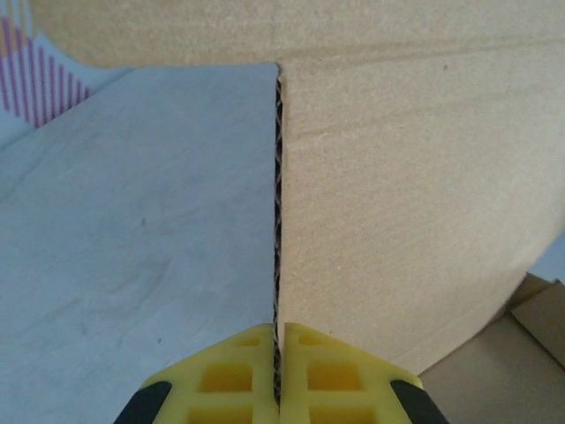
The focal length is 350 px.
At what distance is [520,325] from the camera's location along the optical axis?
0.771 feet

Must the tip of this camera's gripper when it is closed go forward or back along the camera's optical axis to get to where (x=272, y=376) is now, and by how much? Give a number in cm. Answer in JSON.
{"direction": "back", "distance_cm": 2.8}

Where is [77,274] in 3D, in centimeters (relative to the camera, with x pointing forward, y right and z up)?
(34.4, -20.0, -6.1)

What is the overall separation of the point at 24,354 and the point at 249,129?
0.310 metres

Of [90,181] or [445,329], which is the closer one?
[445,329]

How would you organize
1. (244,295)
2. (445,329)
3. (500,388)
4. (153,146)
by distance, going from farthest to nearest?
(153,146)
(244,295)
(500,388)
(445,329)

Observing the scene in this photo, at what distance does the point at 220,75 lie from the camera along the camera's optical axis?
1.217ft

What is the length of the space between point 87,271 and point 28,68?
8.94 inches

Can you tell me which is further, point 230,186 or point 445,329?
point 230,186

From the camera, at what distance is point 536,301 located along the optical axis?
0.221 m

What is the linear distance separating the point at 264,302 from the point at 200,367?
0.225 m

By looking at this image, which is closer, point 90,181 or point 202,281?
point 202,281

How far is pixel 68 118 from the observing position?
0.410 metres

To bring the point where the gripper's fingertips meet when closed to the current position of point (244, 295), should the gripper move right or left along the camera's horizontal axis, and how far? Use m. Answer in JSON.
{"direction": "left", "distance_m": 0.028}

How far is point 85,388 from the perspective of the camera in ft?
1.009

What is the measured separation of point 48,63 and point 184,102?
15.2cm

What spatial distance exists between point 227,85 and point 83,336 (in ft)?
0.937

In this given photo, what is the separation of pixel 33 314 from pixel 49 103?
24.3 cm

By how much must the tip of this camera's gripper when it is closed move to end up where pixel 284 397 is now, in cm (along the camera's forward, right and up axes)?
(-3.4, 0.0, 0.4)

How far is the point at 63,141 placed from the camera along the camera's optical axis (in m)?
0.402

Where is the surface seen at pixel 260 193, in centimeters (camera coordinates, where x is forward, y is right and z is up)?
(31.9, -1.5, 1.9)

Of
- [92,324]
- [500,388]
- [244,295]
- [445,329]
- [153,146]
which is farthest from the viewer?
[153,146]

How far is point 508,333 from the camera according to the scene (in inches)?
9.02

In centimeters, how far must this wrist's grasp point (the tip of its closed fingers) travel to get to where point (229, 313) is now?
21.2

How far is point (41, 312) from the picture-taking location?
13.47 inches

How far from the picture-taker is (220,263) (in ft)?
1.015

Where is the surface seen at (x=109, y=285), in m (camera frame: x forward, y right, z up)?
(0.331, -0.161, -0.070)
